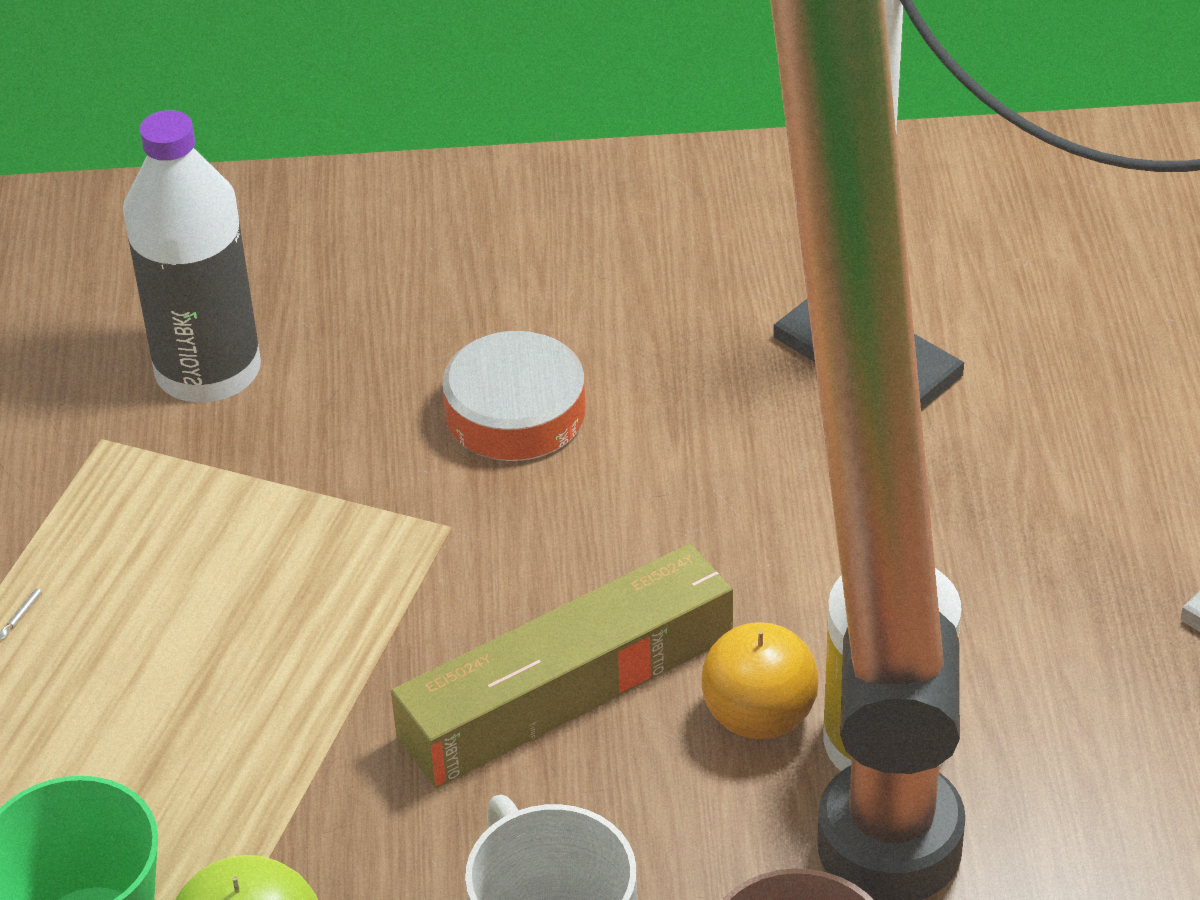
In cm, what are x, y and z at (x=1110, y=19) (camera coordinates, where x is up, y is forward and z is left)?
(47.2, 314.9, -56.0)

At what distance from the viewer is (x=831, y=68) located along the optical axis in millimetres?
1123

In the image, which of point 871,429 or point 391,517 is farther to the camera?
point 391,517

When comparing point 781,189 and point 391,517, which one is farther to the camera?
point 781,189

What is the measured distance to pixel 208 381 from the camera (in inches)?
68.91

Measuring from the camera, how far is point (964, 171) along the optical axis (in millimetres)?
1897

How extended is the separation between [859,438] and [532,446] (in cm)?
46.8

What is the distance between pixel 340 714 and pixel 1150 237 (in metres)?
0.628

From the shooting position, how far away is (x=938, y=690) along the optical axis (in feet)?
4.532

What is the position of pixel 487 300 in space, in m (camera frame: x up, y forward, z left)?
(0.095, 1.821, 0.071)

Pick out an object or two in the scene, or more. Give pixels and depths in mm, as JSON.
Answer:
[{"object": "can", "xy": [514, 395], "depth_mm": 1708}, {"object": "bottle", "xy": [190, 267], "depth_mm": 1685}]

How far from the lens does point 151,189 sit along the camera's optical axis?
1.664 m

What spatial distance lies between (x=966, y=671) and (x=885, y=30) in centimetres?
55.0

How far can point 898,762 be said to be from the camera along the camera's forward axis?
1.405m

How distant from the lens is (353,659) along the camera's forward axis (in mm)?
1610

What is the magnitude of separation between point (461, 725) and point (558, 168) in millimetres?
515

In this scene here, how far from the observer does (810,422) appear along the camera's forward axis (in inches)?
68.27

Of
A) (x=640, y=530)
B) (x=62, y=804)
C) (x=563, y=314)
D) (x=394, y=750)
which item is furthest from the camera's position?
(x=563, y=314)
